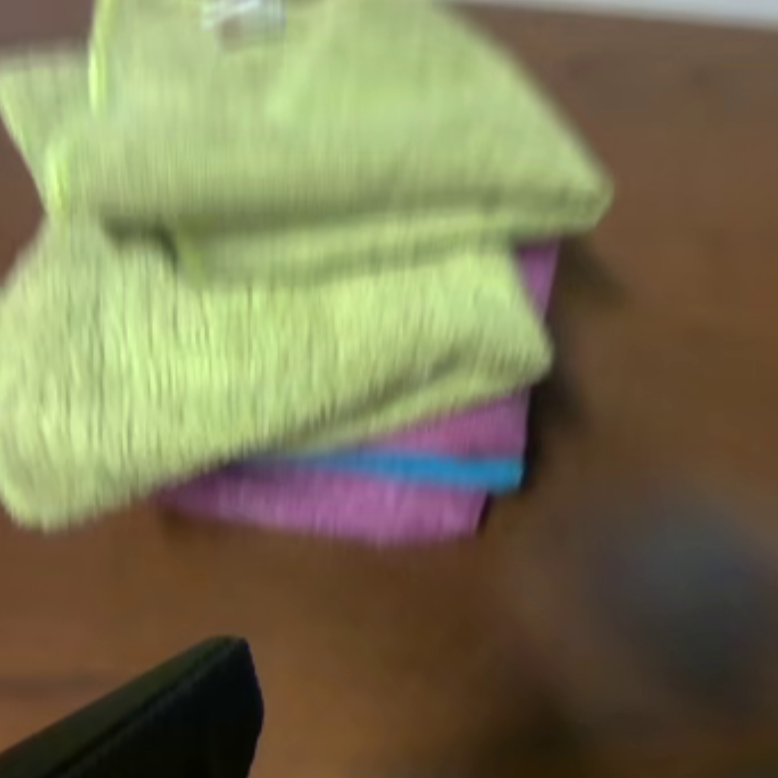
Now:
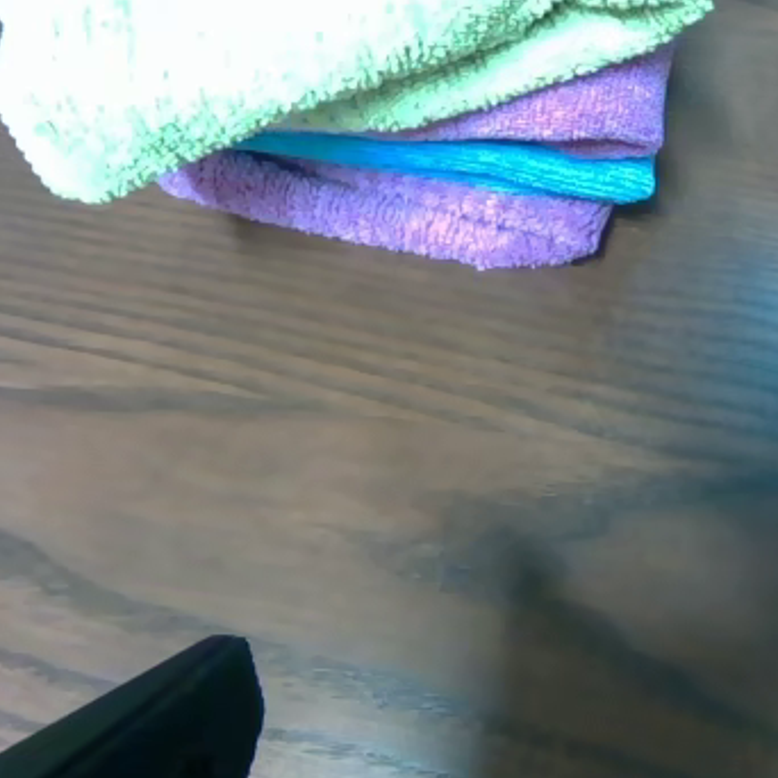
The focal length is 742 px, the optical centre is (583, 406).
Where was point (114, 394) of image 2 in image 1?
[41, 679]
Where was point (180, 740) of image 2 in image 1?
on the gripper
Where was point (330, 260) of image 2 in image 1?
[250, 542]
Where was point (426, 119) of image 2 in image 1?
[336, 445]
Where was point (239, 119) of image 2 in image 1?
[186, 463]
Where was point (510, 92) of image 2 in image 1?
[403, 425]
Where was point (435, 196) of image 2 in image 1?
[342, 487]
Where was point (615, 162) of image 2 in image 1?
[489, 464]
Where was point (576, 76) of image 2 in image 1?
[453, 413]
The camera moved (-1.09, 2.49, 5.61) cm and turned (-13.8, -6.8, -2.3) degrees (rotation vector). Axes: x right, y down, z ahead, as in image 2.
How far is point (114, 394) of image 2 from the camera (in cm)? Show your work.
Same point in image 1: (41, 679)
Lens distortion: too large to triangulate
Estimated depth ≈ 22.1 cm
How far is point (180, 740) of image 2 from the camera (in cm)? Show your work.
Same point in image 1: it moves with the camera, so can't triangulate
Estimated depth ≈ 8.3 cm
